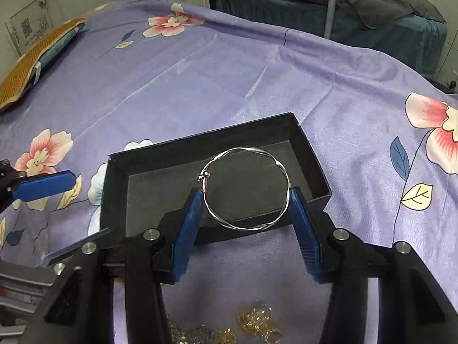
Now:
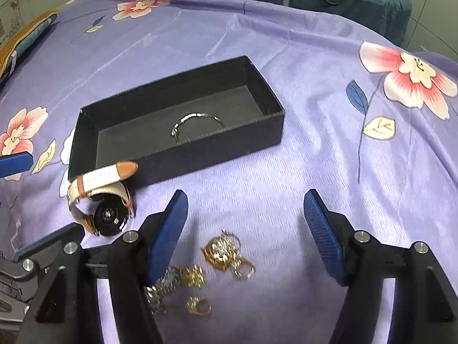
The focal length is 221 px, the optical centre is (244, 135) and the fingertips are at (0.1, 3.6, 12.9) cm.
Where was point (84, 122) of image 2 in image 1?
[114, 168]
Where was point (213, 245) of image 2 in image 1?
[246, 314]
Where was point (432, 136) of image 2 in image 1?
out of view
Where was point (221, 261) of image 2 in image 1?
[252, 328]
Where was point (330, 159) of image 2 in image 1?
[368, 234]
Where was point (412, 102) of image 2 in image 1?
[452, 166]
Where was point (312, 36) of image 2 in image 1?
[358, 82]
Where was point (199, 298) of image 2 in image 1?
out of view
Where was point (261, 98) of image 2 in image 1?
[304, 161]
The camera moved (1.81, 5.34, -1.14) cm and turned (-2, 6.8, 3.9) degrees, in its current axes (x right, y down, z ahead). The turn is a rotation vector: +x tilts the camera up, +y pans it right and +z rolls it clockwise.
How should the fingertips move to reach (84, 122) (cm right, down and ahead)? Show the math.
In image 1: (114, 168)
Lens distortion: too large to triangulate
Depth ≈ 19.5 cm
Right of the camera ≈ -17.5 cm
Down from the camera ≈ -1.4 cm
Offset = (right, down, depth) - fingertips = (-17.5, -1.4, 19.5) - (0.1, 3.6, 12.9) = (-17.6, -5.0, 6.6) cm
Between the fingers? no
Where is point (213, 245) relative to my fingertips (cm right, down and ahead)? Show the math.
In image 1: (246, 314)
Lens distortion: too large to triangulate
Depth ≈ 14.2 cm
Right of the camera ≈ -2.2 cm
Down from the camera ≈ 7.8 cm
Offset = (right, down, depth) - fingertips = (-2.2, 7.8, 14.2) - (0.1, 3.6, 12.9) = (-2.3, 4.2, 1.3) cm
Between the fingers? no
